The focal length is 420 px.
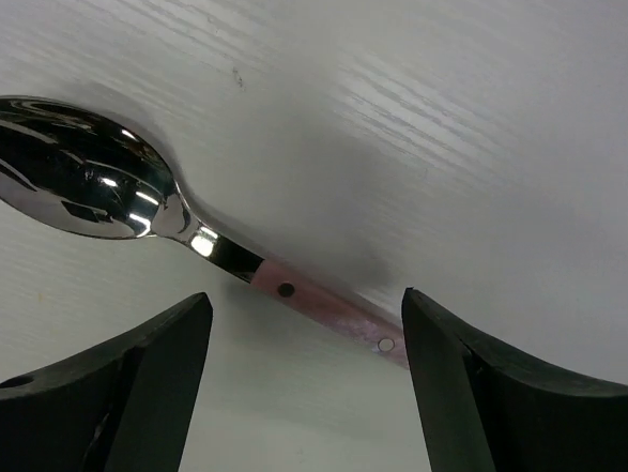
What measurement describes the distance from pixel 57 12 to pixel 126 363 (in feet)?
0.370

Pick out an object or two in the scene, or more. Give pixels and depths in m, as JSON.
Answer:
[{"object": "spoon", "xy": [78, 183], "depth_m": 0.132}, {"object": "pink riveted handle", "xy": [319, 306], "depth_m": 0.162}]

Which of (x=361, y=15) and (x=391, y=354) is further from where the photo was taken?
(x=391, y=354)

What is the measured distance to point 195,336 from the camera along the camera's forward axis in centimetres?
12.9

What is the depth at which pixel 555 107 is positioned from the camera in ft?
0.487

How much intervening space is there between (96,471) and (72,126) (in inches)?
3.92

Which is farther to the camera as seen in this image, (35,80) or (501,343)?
(35,80)

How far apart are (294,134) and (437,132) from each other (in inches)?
1.98

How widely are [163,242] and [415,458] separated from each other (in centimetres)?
15.6

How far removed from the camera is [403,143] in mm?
150

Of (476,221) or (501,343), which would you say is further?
(476,221)

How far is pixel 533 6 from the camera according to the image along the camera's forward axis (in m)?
0.137

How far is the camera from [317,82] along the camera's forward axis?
5.58 inches

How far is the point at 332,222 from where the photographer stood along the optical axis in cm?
15.8

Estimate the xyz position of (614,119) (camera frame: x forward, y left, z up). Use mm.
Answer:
(151, -109, 42)

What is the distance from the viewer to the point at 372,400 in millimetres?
188

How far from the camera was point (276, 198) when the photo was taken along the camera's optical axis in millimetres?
155

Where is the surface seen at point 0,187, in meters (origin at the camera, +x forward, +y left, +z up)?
(0.128, 0.095, 0.015)
